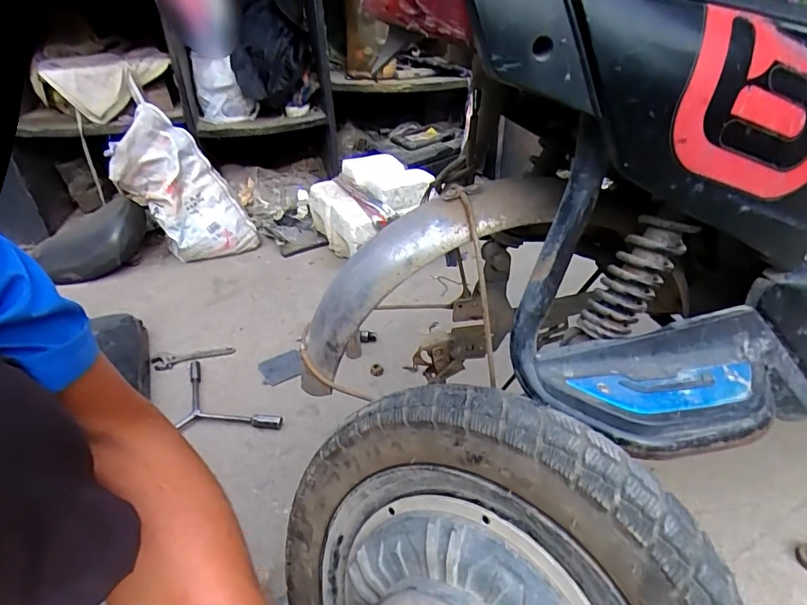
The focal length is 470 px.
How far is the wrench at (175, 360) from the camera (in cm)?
88.6
